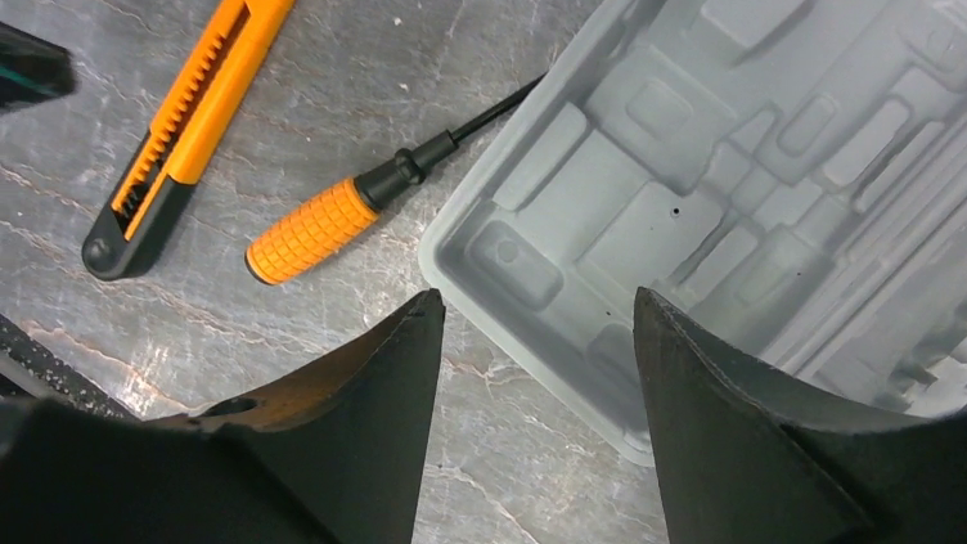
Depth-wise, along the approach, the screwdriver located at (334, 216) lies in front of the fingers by 6 cm.
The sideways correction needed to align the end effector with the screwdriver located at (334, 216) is 8 cm left.
